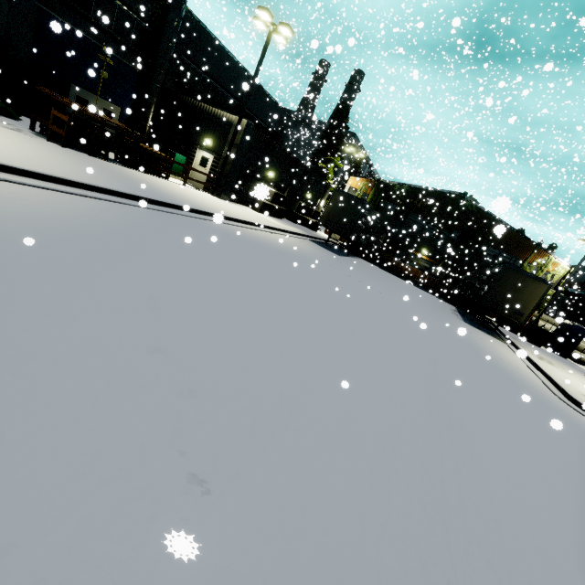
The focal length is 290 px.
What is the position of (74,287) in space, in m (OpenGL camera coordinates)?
(-2.96, 0.07, -3.97)

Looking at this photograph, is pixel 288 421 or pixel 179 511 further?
pixel 288 421

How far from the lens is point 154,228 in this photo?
26.2 feet

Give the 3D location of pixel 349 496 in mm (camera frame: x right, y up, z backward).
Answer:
(556, -1988, -2846)

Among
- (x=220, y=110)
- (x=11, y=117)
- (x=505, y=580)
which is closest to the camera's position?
(x=505, y=580)

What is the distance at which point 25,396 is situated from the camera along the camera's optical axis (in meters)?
2.35

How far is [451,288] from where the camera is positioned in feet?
106

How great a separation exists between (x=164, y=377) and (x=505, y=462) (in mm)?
5430

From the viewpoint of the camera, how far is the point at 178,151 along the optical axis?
20.5m

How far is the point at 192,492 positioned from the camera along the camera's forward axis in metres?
2.25

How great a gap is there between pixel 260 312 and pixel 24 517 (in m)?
4.43

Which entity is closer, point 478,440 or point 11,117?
point 478,440

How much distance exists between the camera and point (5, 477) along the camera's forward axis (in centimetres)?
185

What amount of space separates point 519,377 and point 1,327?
46.7ft

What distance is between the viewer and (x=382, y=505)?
9.57 ft

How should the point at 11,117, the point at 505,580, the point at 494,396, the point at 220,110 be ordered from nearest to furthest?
the point at 505,580 → the point at 494,396 → the point at 11,117 → the point at 220,110

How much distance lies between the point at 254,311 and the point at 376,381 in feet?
8.73

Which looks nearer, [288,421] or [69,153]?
[288,421]

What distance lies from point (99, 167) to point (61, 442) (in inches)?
467

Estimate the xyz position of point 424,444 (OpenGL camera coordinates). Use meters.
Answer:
(1.91, -2.20, -4.22)

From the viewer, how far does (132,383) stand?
294 cm

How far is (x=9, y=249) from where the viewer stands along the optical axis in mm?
4105

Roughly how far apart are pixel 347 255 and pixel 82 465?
23777 mm
